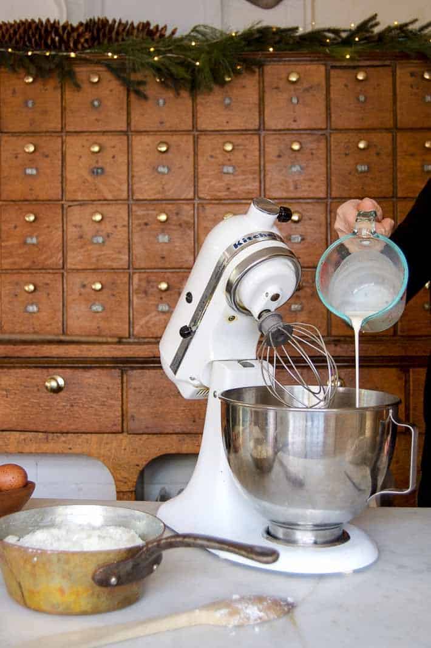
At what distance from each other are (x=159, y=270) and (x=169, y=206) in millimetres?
228

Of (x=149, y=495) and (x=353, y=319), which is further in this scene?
(x=149, y=495)

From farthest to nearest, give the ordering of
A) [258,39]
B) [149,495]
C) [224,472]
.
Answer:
[149,495] → [258,39] → [224,472]

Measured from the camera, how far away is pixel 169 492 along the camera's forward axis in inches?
113

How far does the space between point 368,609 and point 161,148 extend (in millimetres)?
2033

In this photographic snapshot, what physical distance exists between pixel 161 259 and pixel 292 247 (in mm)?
464

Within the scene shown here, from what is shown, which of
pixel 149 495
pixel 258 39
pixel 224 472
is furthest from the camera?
pixel 149 495

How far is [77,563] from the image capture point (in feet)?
2.18

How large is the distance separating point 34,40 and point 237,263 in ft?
6.05

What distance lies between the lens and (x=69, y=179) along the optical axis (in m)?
2.55

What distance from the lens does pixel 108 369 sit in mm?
2451

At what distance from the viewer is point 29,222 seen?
2.56 m

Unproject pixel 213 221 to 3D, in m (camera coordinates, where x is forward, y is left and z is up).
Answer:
(2.53, 0.01, 0.36)

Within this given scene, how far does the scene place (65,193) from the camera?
2549 mm

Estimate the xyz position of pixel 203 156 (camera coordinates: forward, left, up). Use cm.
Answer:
(252, 4, 59)

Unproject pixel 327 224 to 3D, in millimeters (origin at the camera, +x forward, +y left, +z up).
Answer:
(2514, -393, 348)

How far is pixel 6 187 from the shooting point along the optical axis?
2.56 metres

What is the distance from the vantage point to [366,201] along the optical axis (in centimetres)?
119

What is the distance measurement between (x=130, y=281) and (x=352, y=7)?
150 cm

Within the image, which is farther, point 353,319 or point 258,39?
point 258,39

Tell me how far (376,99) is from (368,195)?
33 centimetres

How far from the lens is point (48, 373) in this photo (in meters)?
2.46

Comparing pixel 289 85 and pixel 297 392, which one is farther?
pixel 289 85
